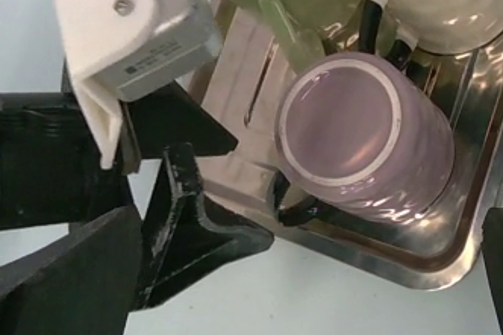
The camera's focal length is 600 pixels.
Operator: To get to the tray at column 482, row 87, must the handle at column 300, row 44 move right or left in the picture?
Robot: Right.
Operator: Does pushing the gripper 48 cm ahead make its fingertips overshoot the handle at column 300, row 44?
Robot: Yes.
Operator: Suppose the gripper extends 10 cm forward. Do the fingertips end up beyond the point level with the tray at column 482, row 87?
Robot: No.
